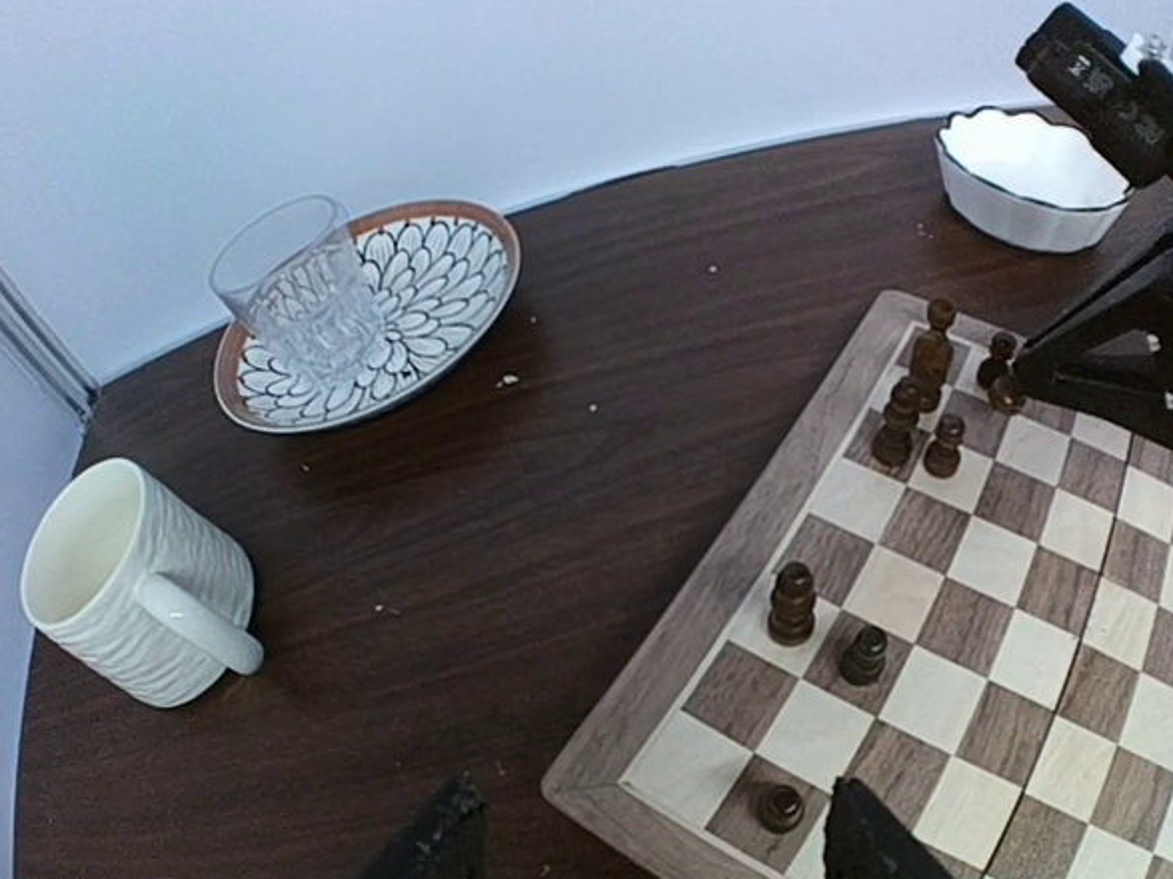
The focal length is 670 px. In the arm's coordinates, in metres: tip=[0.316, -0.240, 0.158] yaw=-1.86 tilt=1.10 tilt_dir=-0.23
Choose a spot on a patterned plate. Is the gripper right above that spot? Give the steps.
Patterned plate: at (442, 260)
Spot straight below the gripper: (701, 867)
Offset right in the picture ~ -0.158 m
Offset up in the picture ~ 0.349 m
Picture right, in the arm's axes = (cos(yaw), sin(yaw)) = (cos(-1.86), sin(-1.86)) = (-0.285, -0.958)
Picture up, in the arm's axes = (-sin(yaw), cos(yaw)) = (0.958, -0.285)
Move = offset right * picture right + offset up * picture up = -0.158 * (-0.285, -0.958) + 0.349 * (0.958, -0.285) = (0.379, 0.052) m
Target = tip + move = (0.316, -0.240) + (0.379, 0.052) = (0.695, -0.188) m
Length of the move = sqrt(0.379**2 + 0.052**2) = 0.383 m
Lined up (within 0.02 m)? 0.383 >= 0.02, so no
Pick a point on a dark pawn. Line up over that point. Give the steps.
Dark pawn: at (944, 450)
Spot straight below the gripper: (701, 867)
Offset right in the picture ~ 0.102 m
Offset up in the picture ~ 0.143 m
Picture right, in the arm's axes = (cos(yaw), sin(yaw)) = (cos(-1.86), sin(-1.86)) = (-0.285, -0.958)
Picture up, in the arm's axes = (-sin(yaw), cos(yaw)) = (0.958, -0.285)
Move = offset right * picture right + offset up * picture up = 0.102 * (-0.285, -0.958) + 0.143 * (0.958, -0.285) = (0.108, -0.138) m
Target = tip + move = (0.316, -0.240) + (0.108, -0.138) = (0.424, -0.378) m
Length of the move = sqrt(0.108**2 + (-0.138)**2) = 0.175 m
Lined up to begin with (within 0.02 m)? 0.175 >= 0.02, so no
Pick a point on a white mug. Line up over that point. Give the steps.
White mug: at (136, 584)
Spot straight below the gripper: (701, 867)
Offset right in the picture ~ -0.225 m
Offset up in the picture ~ 0.080 m
Picture right, in the arm's axes = (cos(yaw), sin(yaw)) = (cos(-1.86), sin(-1.86)) = (-0.285, -0.958)
Picture up, in the arm's axes = (-sin(yaw), cos(yaw)) = (0.958, -0.285)
Move = offset right * picture right + offset up * picture up = -0.225 * (-0.285, -0.958) + 0.080 * (0.958, -0.285) = (0.141, 0.193) m
Target = tip + move = (0.316, -0.240) + (0.141, 0.193) = (0.457, -0.047) m
Length of the move = sqrt(0.141**2 + 0.193**2) = 0.239 m
Lined up to begin with (within 0.02 m)? 0.239 >= 0.02, so no
